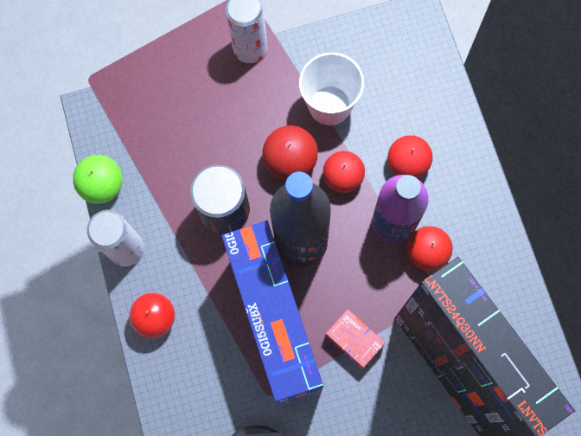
What distance separates the box at column 354, row 338 from the camera?
a. 1.20 meters b. 0.59 meters
=> a. 1.20 meters
What depth would a depth sensor at the camera report for the bottle at column 300, row 221?
a. 1.05 meters b. 0.12 meters c. 0.51 meters d. 0.25 meters
=> a. 1.05 meters
From this vantage point, how far off is the can at column 115, row 238?
a. 0.39 meters b. 1.14 meters c. 0.66 meters
=> b. 1.14 meters
Say how far the can at column 115, row 238 is from the bottle at column 300, row 221.
a. 0.26 meters b. 0.64 meters c. 0.41 meters d. 1.01 meters
=> a. 0.26 meters
